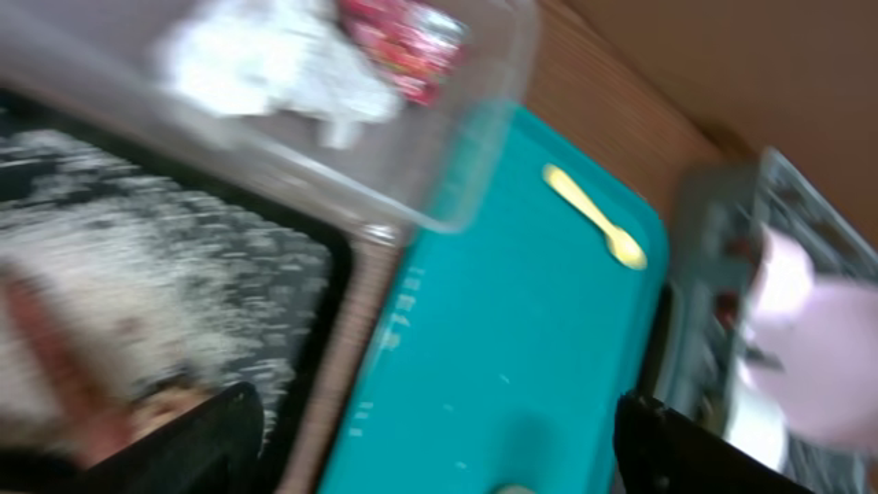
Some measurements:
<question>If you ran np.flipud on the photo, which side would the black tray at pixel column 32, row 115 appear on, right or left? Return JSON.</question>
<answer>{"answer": "left"}</answer>
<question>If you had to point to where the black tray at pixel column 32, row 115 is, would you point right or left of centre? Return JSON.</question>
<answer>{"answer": "left"}</answer>
